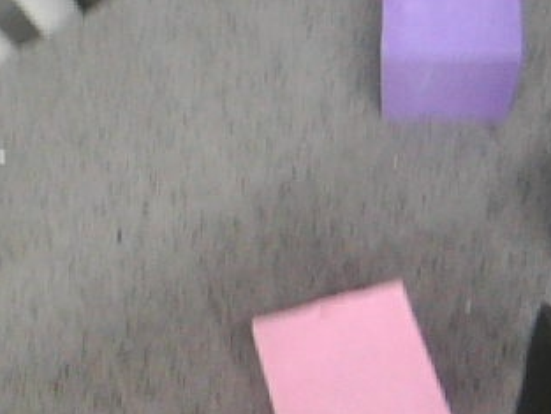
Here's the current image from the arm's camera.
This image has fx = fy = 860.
From the look of it, the point at [442, 298] is 16 inches from the camera.
From the viewpoint of this photo, the point at [178, 258] is 16 inches away.
The camera depth at the point at [118, 120] is 18 inches.
The 3D distance between the point at [189, 280] and the point at [442, 298] comes to 5 inches.
The point at [344, 171] and the point at [345, 11] are 4 inches apart.
The camera is separated from the point at [345, 11] by 18 inches.
The point at [189, 280] appears at a camera distance of 16 inches.
